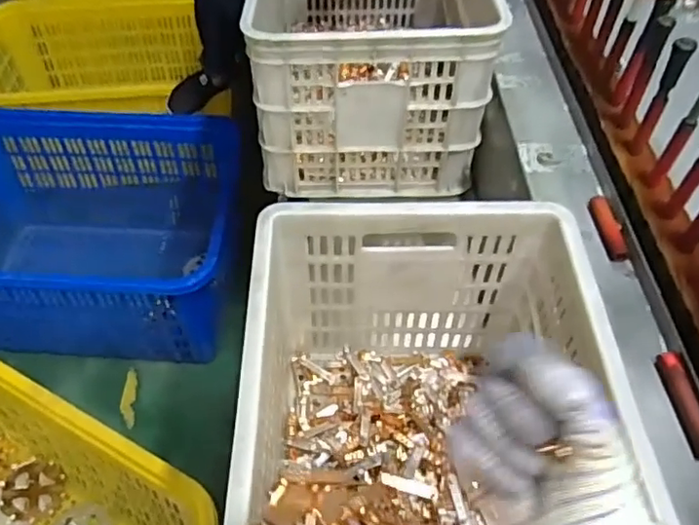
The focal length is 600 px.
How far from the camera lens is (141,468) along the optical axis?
91.9cm

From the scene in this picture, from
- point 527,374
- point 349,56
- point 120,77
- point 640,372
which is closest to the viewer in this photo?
point 527,374

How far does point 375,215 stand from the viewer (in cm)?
60.2

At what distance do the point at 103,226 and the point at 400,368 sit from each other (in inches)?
49.57

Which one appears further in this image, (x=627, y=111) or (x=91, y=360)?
(x=91, y=360)

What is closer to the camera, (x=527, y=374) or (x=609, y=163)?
(x=527, y=374)

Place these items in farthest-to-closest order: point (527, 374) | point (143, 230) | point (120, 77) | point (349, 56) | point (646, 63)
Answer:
point (120, 77)
point (143, 230)
point (349, 56)
point (646, 63)
point (527, 374)

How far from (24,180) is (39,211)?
100mm

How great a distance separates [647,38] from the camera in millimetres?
712

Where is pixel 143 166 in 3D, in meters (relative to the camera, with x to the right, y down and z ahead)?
(-0.583, -0.272, 1.665)

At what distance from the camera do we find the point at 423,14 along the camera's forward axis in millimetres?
1205

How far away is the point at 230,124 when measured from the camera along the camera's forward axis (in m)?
1.601

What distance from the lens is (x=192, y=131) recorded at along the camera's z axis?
5.179 ft

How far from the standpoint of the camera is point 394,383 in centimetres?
73.1

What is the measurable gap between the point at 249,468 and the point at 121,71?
2040 mm

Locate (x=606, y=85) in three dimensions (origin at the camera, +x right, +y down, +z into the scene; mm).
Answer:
(333, -230, 827)

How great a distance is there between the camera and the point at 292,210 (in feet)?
1.941

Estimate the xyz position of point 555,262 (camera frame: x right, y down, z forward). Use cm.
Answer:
(19.4, 0.1, 58.9)

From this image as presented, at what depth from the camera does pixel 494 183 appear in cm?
91.2

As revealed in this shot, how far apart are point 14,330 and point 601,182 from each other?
4.409 feet

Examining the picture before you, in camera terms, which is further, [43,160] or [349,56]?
[43,160]

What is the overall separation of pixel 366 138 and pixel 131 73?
1.553 metres

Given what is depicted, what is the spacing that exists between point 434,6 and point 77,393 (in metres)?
1.176
